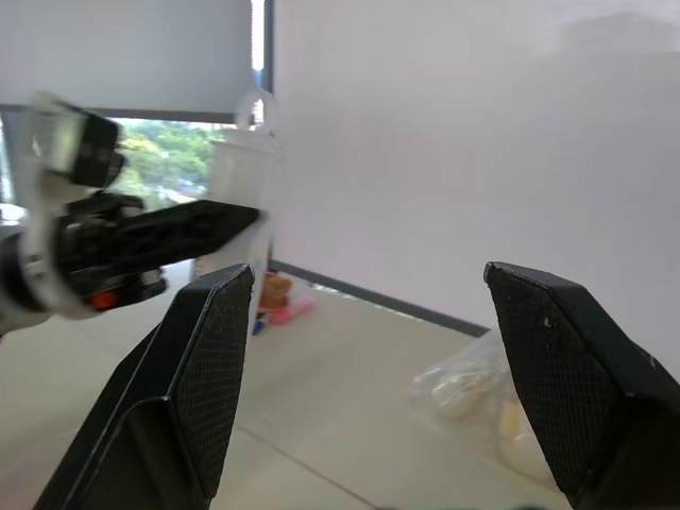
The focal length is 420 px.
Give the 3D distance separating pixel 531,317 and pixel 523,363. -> around 11 millimetres
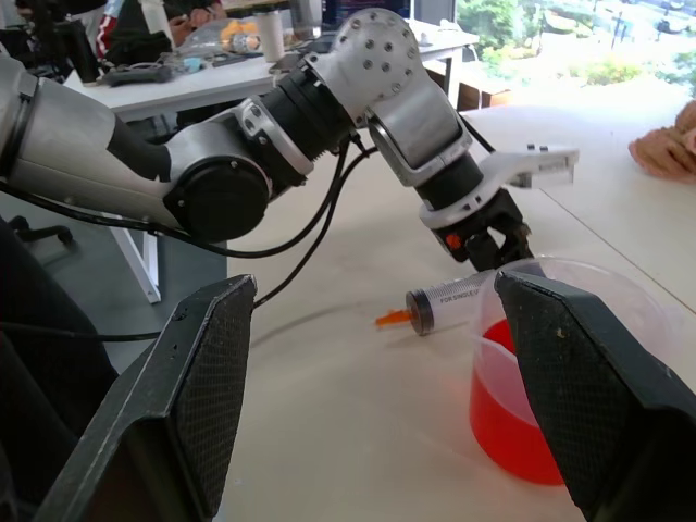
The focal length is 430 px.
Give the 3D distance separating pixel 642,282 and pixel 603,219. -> around 115 millimetres
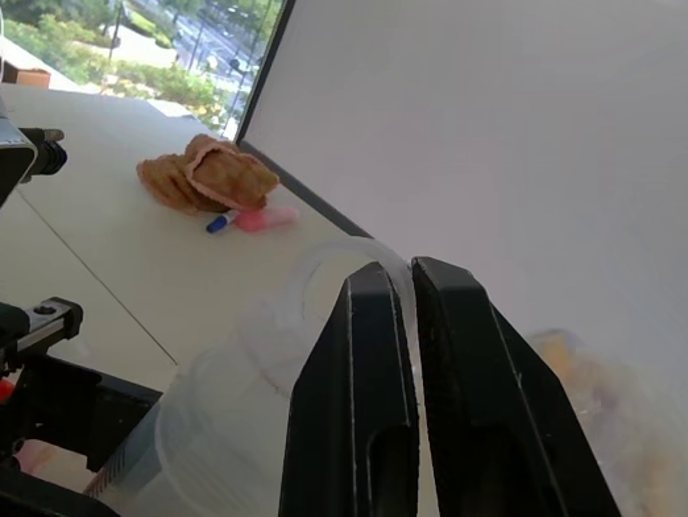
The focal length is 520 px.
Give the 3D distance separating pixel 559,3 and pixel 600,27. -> around 59 millimetres
